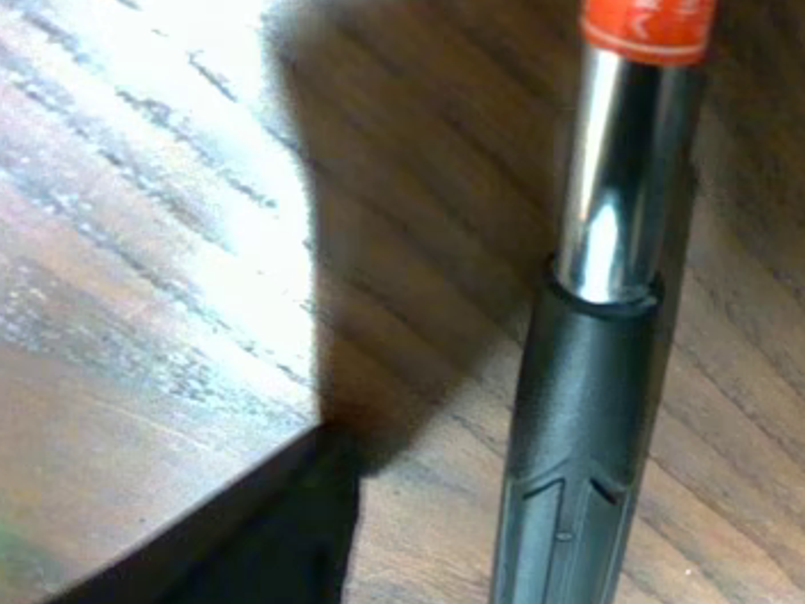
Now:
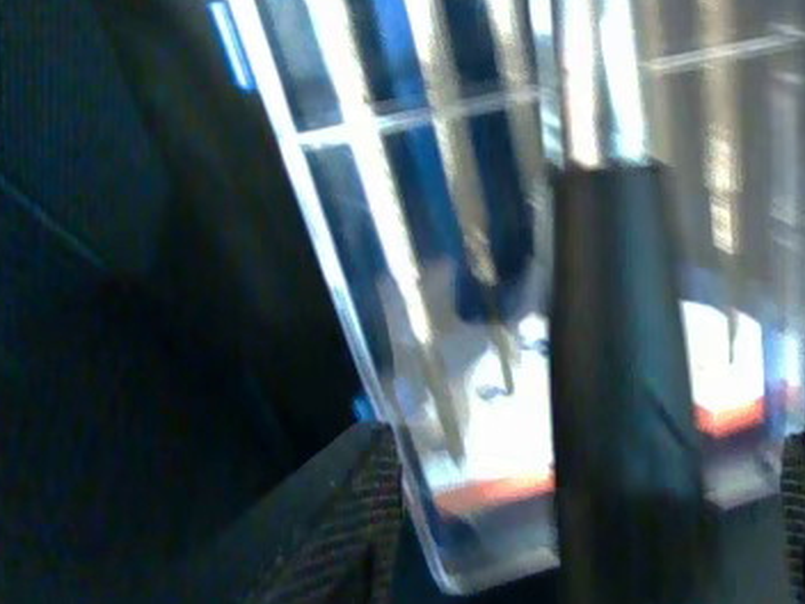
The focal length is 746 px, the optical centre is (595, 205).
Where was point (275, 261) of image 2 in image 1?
out of view
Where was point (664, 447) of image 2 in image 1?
moved
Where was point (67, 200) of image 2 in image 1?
out of view
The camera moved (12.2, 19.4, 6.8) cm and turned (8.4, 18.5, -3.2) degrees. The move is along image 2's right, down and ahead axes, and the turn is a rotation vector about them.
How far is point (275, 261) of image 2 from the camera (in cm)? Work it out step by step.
Match in image 1: out of view, so can't triangulate
Estimated depth ≈ 12.6 cm
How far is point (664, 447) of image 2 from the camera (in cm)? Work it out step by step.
Match in image 1: it moved, so can't triangulate
Estimated depth ≈ 8.6 cm
